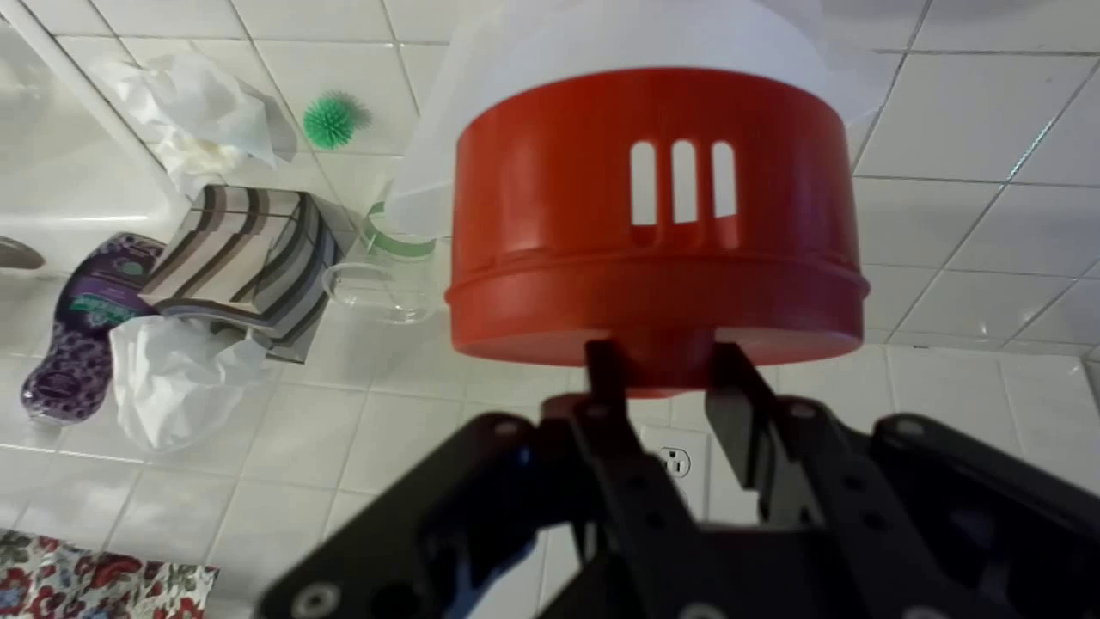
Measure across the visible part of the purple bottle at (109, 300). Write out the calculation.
Actual size ~ 21.3 cm
Opposite edges: (39, 417), (147, 238)
Size in pixels = sqrt((147 - 39)**2 + (417 - 238)**2) = 209 px
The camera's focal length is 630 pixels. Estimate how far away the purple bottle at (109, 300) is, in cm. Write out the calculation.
Distance = focal length * actual size / size in pixels = 630 * 21.3 / 209 = 64.2 cm
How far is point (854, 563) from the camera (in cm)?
7.8
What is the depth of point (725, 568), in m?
0.078
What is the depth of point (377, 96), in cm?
49.1
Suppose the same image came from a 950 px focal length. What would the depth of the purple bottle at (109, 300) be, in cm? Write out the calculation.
Distance = focal length * actual size / size in pixels = 950 * 21.3 / 209 = 96.8 cm
